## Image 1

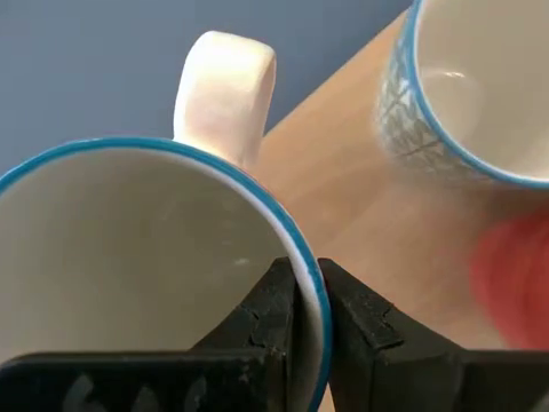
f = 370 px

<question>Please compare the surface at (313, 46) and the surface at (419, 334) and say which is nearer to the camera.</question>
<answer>the surface at (419, 334)</answer>
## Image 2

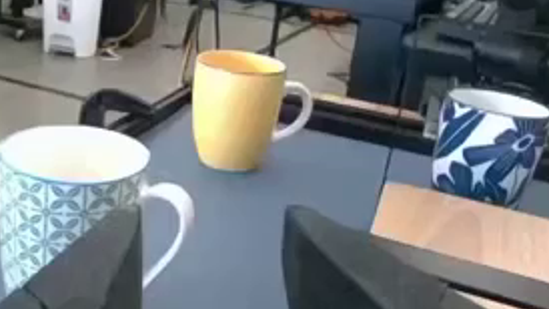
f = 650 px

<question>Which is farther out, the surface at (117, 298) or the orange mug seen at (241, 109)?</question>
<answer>the orange mug seen at (241, 109)</answer>
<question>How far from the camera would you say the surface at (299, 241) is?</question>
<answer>roughly 9.8 centimeters</answer>
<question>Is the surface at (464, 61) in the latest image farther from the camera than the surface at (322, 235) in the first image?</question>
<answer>yes</answer>
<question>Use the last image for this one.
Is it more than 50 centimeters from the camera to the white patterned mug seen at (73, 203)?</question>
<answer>no</answer>
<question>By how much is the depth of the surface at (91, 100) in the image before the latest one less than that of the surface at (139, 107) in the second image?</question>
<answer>38.5 centimeters</answer>
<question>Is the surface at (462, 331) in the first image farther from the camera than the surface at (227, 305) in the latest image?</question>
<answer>no</answer>
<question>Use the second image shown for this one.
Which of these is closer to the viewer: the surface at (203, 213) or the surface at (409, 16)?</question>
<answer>the surface at (203, 213)</answer>
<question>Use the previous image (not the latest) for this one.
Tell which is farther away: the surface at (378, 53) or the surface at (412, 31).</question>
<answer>the surface at (378, 53)</answer>
